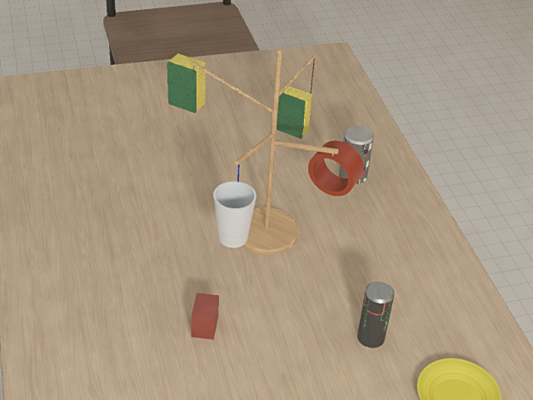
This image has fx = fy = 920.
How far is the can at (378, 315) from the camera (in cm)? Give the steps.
Actual size ≈ 5.1 cm
Opposite edges: (361, 312), (389, 317)
Size in pixels = √((389 - 361)² + (317 - 312)²) = 28 px
Depth = focal length × actual size / size in pixels = 920 × 5.1 / 28 = 167.6 cm
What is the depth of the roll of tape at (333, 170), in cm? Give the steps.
Actual size ≈ 10.7 cm
Opposite edges: (318, 187), (354, 148)
Size in pixels = √((354 - 318)² + (187 - 148)²) = 53 px
Depth = focal length × actual size / size in pixels = 920 × 10.7 / 53 = 185.7 cm
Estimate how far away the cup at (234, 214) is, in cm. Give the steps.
Actual size ≈ 12.2 cm
Opposite edges: (234, 182), (234, 247)
Size in pixels = 247 - 182 = 65 px
Depth = focal length × actual size / size in pixels = 920 × 12.2 / 65 = 172.7 cm
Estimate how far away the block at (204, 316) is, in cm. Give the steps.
Actual size ≈ 8.1 cm
Opposite edges: (202, 337), (207, 294)
Size in pixels = √((207 - 202)² + (337 - 294)²) = 43 px
Depth = focal length × actual size / size in pixels = 920 × 8.1 / 43 = 173.3 cm
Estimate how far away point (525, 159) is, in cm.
324.6
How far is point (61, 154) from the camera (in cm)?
212.5
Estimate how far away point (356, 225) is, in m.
1.999
